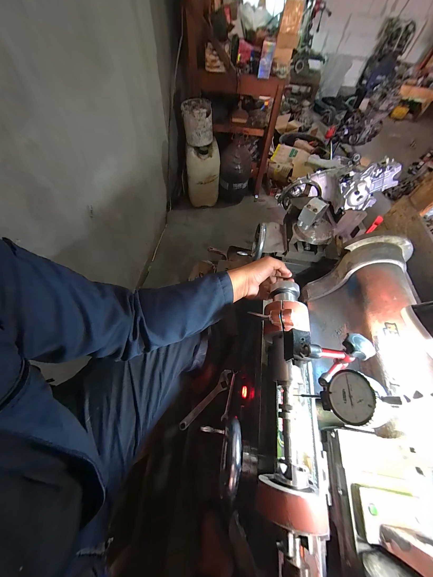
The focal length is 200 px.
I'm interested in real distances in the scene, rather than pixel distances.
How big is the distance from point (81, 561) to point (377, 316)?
613 mm

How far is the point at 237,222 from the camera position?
5.671 feet

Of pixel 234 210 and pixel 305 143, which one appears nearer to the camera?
pixel 234 210

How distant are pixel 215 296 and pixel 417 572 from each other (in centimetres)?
43.1

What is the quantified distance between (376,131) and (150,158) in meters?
1.910

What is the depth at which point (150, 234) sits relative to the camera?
1690 millimetres

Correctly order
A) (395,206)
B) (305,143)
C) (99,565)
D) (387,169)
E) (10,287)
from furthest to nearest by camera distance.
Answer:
(305,143)
(387,169)
(395,206)
(99,565)
(10,287)

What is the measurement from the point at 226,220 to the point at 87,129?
1063 millimetres

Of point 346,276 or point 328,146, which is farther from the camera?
point 328,146

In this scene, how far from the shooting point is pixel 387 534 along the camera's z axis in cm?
27.9

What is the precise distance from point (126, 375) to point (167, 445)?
0.549 metres

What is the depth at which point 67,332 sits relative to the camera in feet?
0.817

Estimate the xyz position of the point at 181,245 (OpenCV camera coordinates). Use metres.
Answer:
(-0.308, -0.376, 1.716)

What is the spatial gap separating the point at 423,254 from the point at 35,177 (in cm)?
114.4

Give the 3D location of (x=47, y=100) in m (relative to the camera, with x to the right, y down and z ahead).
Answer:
(-0.464, -0.518, 0.544)

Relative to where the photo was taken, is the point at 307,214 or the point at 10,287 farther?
the point at 307,214

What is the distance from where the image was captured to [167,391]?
1.367ft

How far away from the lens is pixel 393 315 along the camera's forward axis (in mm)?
348

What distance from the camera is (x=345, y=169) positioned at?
1.474 metres

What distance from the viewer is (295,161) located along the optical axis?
1831 millimetres

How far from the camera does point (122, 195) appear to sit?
4.522 feet

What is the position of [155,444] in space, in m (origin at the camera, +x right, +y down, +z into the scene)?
(-0.227, 0.586, 0.743)

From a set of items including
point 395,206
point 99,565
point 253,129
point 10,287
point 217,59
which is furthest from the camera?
point 253,129
